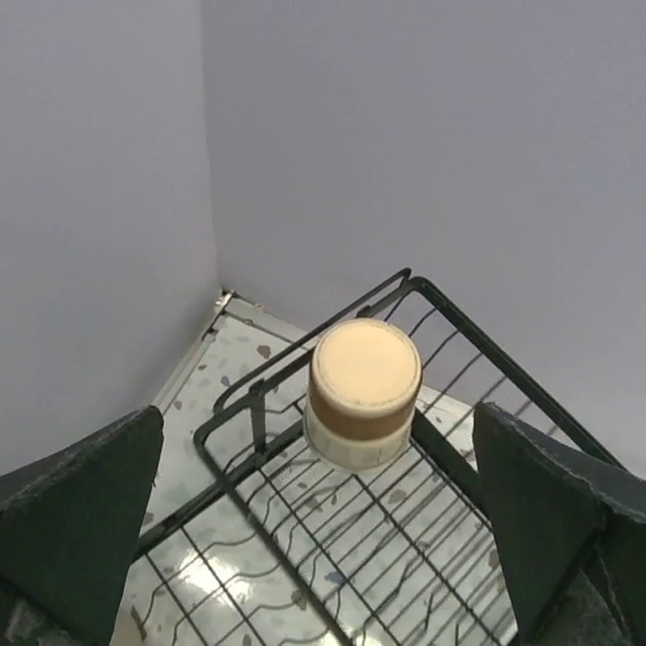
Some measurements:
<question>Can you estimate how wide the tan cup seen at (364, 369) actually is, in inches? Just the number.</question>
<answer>2.4</answer>
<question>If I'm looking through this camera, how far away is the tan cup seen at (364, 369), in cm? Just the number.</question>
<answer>30.6</answer>
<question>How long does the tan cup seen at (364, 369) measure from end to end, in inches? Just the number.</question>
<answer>3.9</answer>
